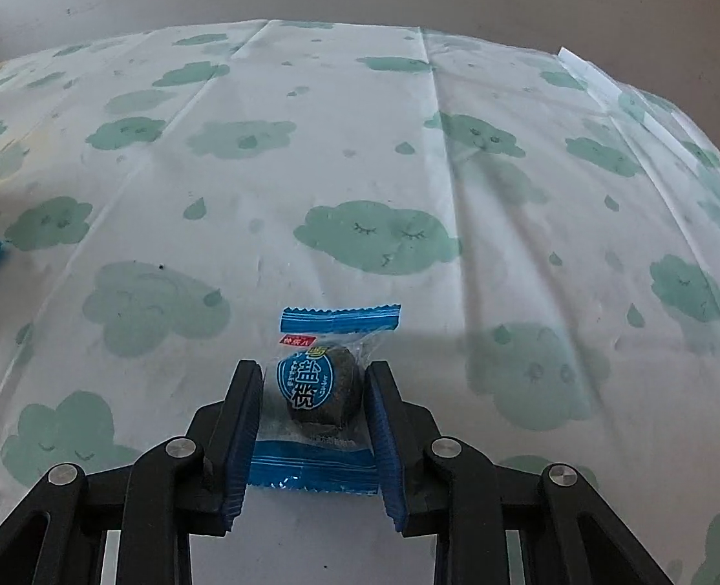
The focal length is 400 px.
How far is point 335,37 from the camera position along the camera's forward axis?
347 millimetres

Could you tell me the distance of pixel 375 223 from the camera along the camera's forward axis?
18.0 cm

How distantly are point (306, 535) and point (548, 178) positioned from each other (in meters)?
0.220

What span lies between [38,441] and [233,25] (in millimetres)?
474

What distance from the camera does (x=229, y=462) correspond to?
77mm

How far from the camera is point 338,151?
0.213 metres

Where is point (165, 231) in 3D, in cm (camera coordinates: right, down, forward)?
(-9.0, -2.8, 16.9)

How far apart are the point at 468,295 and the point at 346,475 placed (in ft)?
0.285

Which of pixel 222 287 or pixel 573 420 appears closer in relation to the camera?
pixel 573 420

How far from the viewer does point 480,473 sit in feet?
0.244

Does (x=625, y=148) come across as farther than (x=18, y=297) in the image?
Yes

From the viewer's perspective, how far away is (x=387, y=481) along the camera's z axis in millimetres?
85

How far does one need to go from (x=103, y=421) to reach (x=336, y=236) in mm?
121

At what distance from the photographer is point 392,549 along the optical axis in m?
0.100

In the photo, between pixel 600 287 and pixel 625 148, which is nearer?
pixel 600 287

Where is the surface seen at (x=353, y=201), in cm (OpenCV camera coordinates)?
(-0.3, -4.4, 18.8)

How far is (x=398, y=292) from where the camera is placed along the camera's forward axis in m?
0.157

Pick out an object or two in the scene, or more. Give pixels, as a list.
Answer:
- blue-and-clear wrapper (322, 393)
